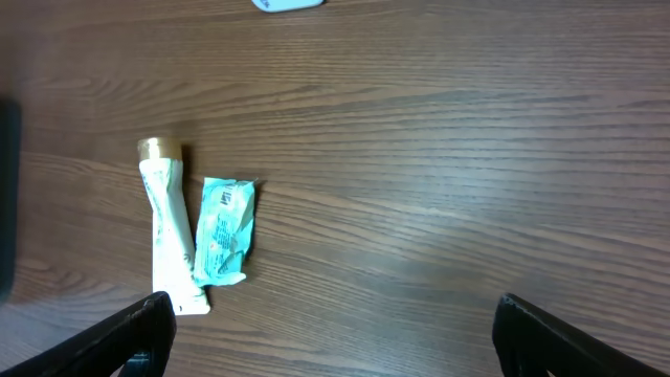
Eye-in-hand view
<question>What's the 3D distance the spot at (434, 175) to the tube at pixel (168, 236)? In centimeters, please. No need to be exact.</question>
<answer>30</answer>
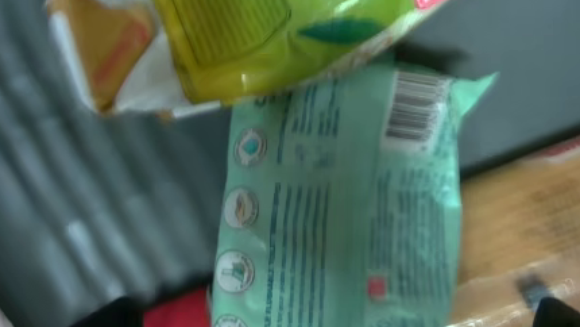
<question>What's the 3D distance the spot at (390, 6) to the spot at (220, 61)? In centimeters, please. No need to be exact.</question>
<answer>5</answer>
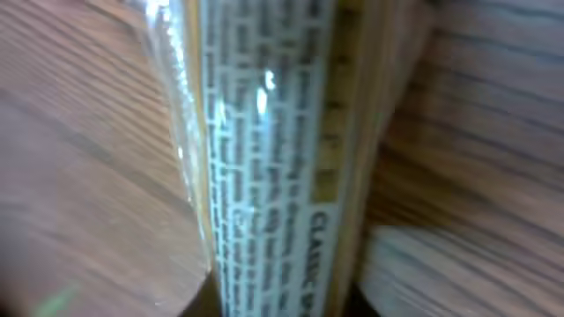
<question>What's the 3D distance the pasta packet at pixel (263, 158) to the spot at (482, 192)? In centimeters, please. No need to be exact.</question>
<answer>7</answer>
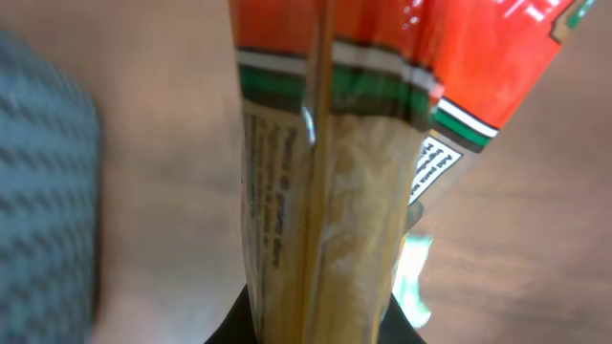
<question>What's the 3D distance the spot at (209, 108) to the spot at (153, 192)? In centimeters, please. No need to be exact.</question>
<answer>14</answer>
